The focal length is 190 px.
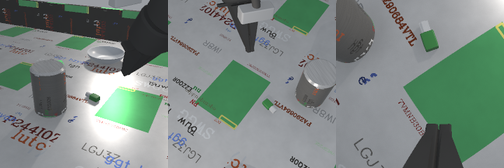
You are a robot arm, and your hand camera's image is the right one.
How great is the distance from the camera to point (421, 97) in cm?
23.3

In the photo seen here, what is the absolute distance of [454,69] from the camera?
0.756ft

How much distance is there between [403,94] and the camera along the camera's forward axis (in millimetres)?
236

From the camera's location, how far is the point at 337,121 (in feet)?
0.81

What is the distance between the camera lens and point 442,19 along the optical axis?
0.24 m

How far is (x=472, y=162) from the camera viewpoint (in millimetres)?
221
